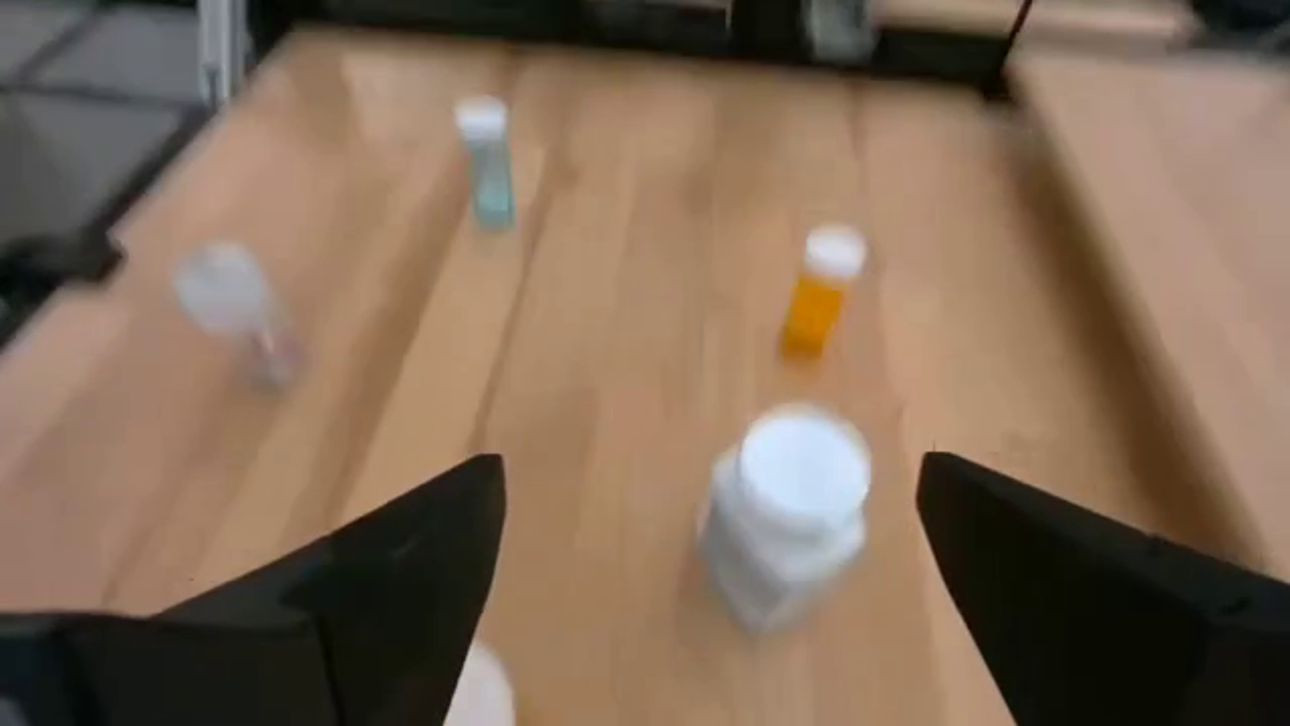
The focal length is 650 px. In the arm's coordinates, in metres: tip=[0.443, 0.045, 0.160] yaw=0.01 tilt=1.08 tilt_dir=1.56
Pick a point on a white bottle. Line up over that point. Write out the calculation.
White bottle: pixel (781, 537)
Where the gripper would land: (661, 712)
Offset right in the image: about 0.031 m
Offset up in the image: about 0.031 m
Image right, in the arm's axes = (cos(yaw), sin(yaw)) = (cos(0.01), sin(0.01)) = (1.000, 0.010)
Image up, in the arm's axes = (-sin(yaw), cos(yaw)) = (-0.010, 1.000)
Move = offset right * image right + offset up * image up = 0.031 * (1.000, 0.010) + 0.031 * (-0.010, 1.000) = (0.031, 0.031) m
Target = tip + move = (0.443, 0.045) + (0.031, 0.031) = (0.474, 0.076) m
Distance to move = sqrt(0.031^2 + 0.031^2) = 0.044 m
Lined up before the move (within 0.02 m)? 0.044 >= 0.02, so no
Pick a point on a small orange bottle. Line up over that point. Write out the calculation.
Small orange bottle: pixel (835, 243)
Where the gripper would land: (661, 712)
Offset right in the image: about 0.075 m
Offset up in the image: about 0.169 m
Image right, in the arm's axes = (cos(yaw), sin(yaw)) = (cos(0.01), sin(0.01)) = (1.000, 0.010)
Image up, in the arm's axes = (-sin(yaw), cos(yaw)) = (-0.010, 1.000)
Move = offset right * image right + offset up * image up = 0.075 * (1.000, 0.010) + 0.169 * (-0.010, 1.000) = (0.073, 0.170) m
Target = tip + move = (0.443, 0.045) + (0.073, 0.170) = (0.516, 0.215) m
Distance to move = sqrt(0.073^2 + 0.170^2) = 0.185 m
Lined up before the move (within 0.02 m)? 0.185 >= 0.02, so no
